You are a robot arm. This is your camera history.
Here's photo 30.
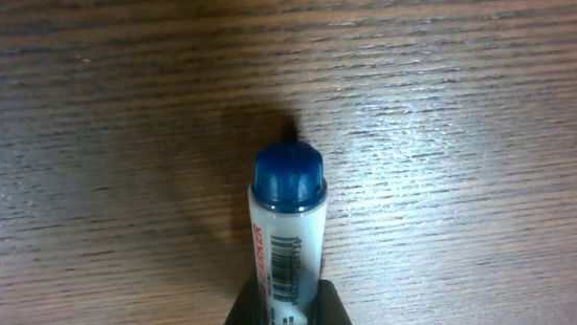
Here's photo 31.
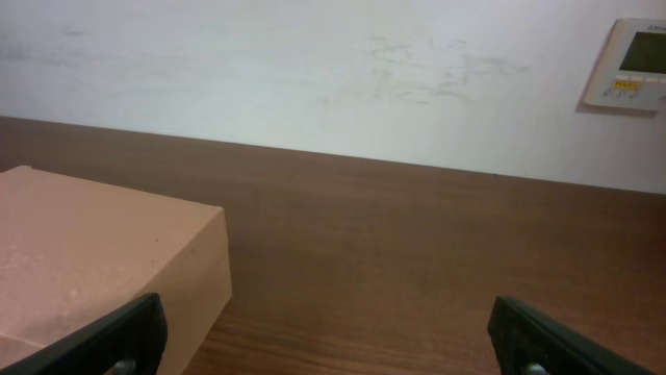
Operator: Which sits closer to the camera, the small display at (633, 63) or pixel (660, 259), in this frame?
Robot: Pixel (660, 259)
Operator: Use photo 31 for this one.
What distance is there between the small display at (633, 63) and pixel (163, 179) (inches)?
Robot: 28.4 inches
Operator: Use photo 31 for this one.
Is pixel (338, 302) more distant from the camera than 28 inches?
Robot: Nope
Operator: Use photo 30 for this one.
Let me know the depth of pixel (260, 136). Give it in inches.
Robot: 2.8 inches
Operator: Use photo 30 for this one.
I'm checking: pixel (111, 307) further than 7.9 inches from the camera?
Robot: Nope
